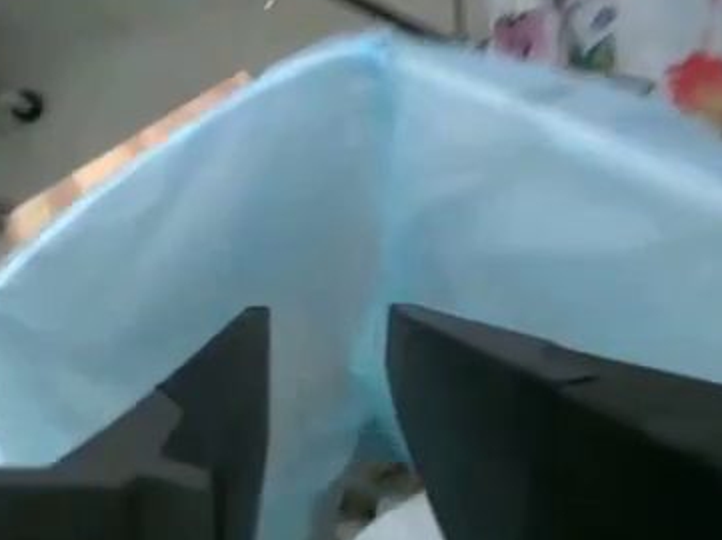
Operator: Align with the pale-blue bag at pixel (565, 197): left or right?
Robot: Right
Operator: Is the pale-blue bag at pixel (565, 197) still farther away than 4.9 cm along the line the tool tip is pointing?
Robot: Yes
